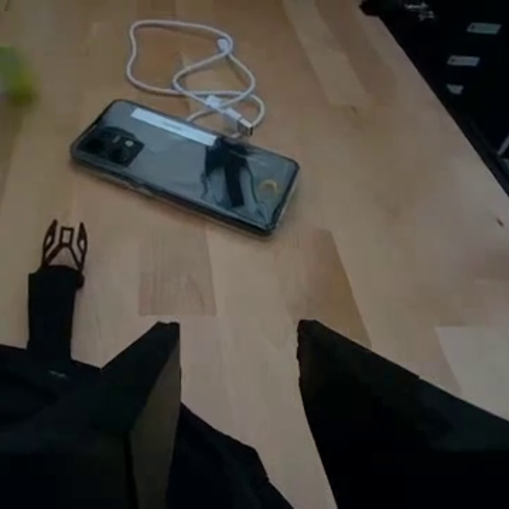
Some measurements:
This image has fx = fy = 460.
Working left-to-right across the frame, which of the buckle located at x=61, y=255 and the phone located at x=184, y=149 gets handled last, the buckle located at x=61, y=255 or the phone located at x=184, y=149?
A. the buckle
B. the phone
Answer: B
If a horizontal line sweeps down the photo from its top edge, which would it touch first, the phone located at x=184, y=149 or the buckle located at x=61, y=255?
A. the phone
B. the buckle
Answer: A
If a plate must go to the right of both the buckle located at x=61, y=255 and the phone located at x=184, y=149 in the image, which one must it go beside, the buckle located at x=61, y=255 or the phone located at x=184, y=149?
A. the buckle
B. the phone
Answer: B
